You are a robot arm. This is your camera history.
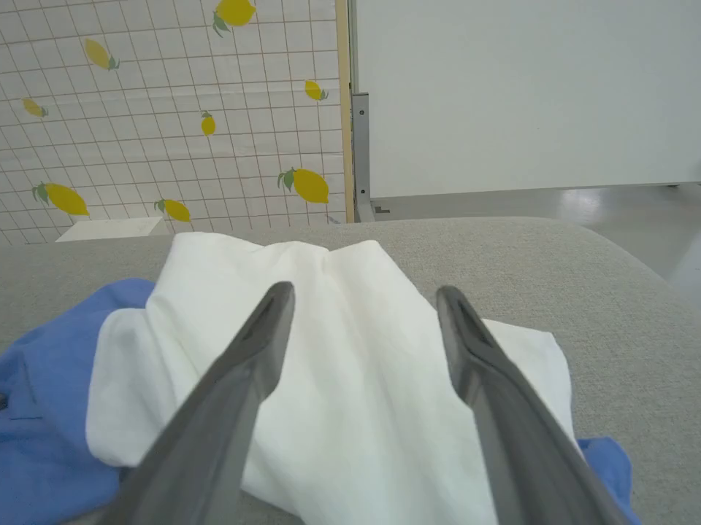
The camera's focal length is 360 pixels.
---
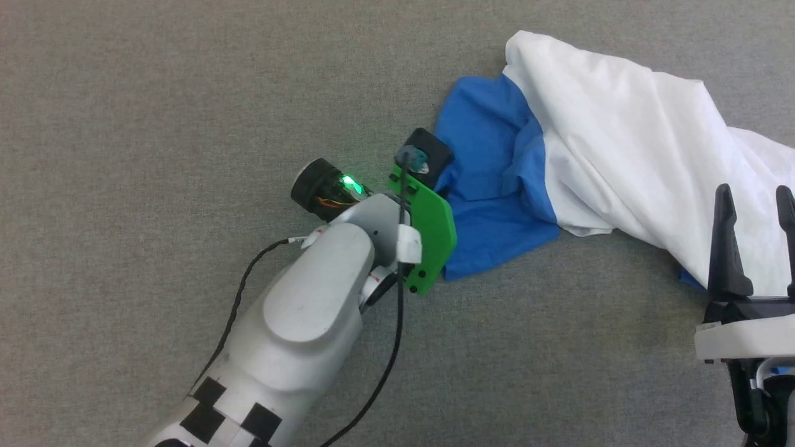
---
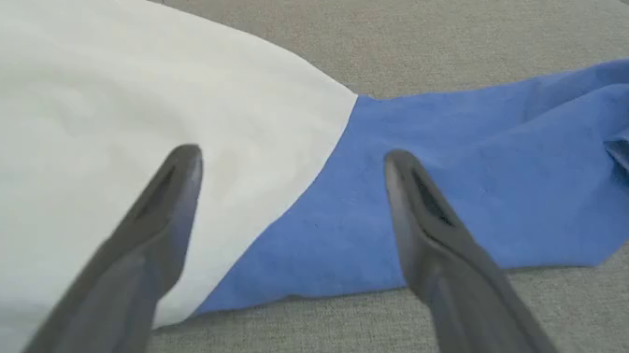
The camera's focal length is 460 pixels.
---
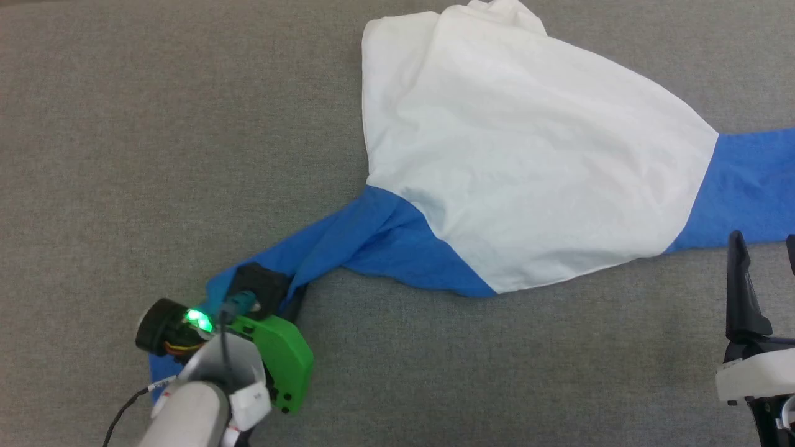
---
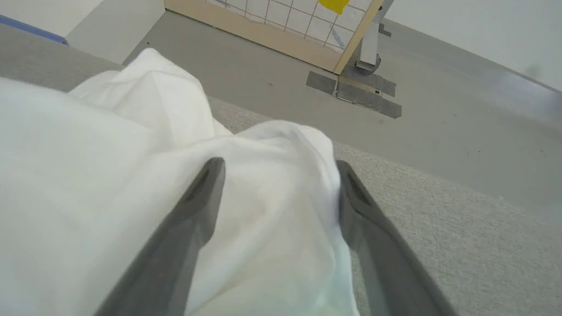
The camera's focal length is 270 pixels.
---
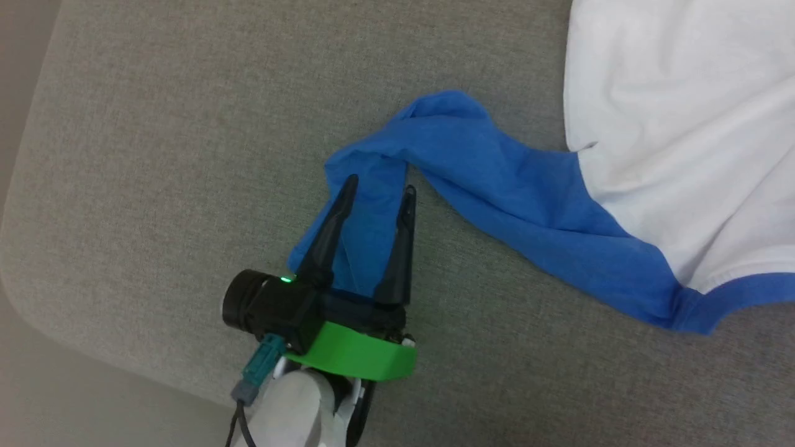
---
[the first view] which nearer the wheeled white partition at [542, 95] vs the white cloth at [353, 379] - the white cloth
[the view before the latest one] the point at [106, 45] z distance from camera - 20 in
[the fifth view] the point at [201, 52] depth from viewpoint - 25 in
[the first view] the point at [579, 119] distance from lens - 37 in
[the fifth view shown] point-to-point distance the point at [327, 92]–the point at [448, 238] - 22 in
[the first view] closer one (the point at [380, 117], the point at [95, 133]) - the point at [95, 133]
